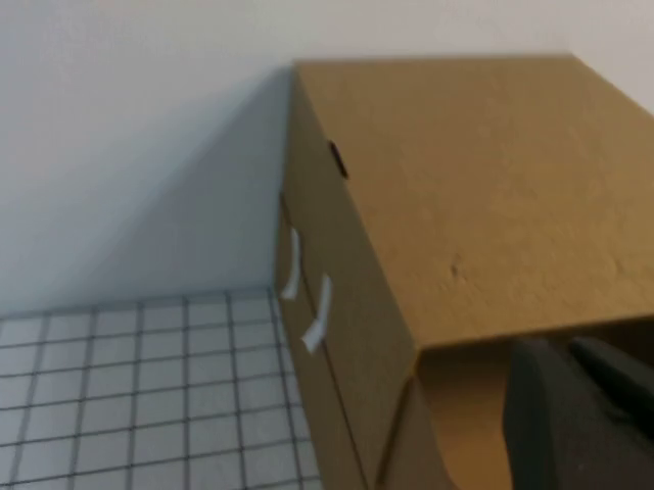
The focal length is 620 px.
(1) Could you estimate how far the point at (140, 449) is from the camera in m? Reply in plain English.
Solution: About 0.572 metres from the camera.
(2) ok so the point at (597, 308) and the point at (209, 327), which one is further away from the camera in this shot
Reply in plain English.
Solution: The point at (209, 327) is farther.
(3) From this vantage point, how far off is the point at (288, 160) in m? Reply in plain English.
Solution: Around 0.603 metres.
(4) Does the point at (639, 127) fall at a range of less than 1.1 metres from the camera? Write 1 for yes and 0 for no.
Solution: 1
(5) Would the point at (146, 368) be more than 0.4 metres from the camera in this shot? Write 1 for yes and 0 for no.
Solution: 1
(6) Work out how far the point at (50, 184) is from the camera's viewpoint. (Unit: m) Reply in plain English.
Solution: About 0.597 metres from the camera.
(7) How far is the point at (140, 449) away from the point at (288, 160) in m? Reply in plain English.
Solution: My estimate is 0.302 metres.
